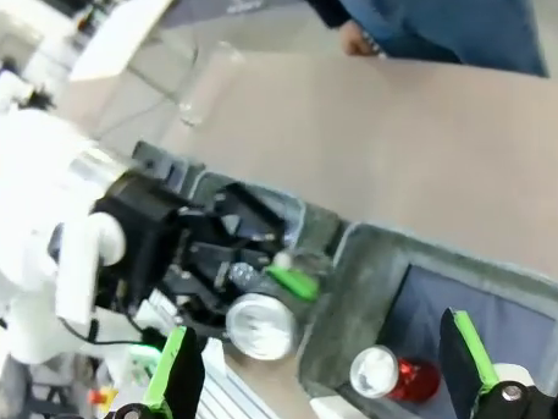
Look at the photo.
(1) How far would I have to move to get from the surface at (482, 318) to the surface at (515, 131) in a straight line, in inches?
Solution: Close to 9.9 in.
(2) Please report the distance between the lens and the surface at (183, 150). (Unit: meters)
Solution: The depth is 1.106 m.
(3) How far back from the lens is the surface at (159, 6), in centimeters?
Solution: I'd say 195.6 cm.
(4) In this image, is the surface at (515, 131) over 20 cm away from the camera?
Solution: yes
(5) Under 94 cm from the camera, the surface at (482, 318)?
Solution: yes
